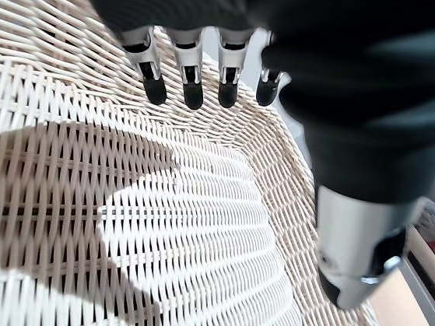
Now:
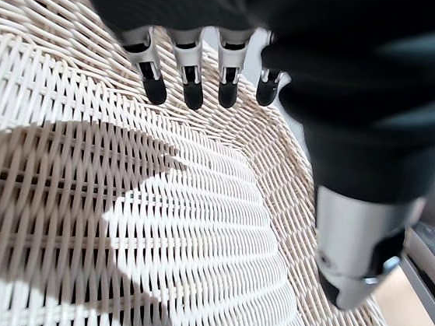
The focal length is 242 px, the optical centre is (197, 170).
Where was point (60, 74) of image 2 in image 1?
[71, 98]
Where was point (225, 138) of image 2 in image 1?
[225, 140]
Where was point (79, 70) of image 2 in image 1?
[88, 91]
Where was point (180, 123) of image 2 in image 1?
[182, 130]
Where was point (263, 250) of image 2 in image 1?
[262, 246]
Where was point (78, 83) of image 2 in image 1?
[87, 105]
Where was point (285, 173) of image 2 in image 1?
[283, 171]
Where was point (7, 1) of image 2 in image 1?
[16, 34]
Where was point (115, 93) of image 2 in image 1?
[122, 109]
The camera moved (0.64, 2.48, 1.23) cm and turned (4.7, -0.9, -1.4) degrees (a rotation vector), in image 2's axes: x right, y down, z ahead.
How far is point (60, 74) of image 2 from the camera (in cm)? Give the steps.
In image 1: (71, 98)
Lens distortion: small
With the camera's turn undone = (71, 98) rotated by (-4.7, 0.9, 1.4) degrees = (80, 117)
Parallax in y = 117 − 74 = 43 px
Pixels from centre = 117 − 170 = -53 px
Depth = (focal length × move down − pixels from centre × move ahead) ÷ parallax = (242 × 2.48 − (-53) × 1.23) ÷ 43 = (600.16 − (-65.19)) ÷ 43 = 665.35 ÷ 43 = 15.5 cm
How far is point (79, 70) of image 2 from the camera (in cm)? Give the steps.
In image 1: (88, 91)
Lens distortion: small
With the camera's turn undone = (88, 91) rotated by (-4.7, 0.9, 1.4) degrees = (97, 110)
Parallax in y = 110 − 70 = 40 px
Pixels from centre = 110 − 170 = -60 px
Depth = (focal length × move down − pixels from centre × move ahead) ÷ parallax = (242 × 2.48 − (-60) × 1.23) ÷ 40 = (600.16 − (-73.8)) ÷ 40 = 673.96 ÷ 40 = 16.8 cm
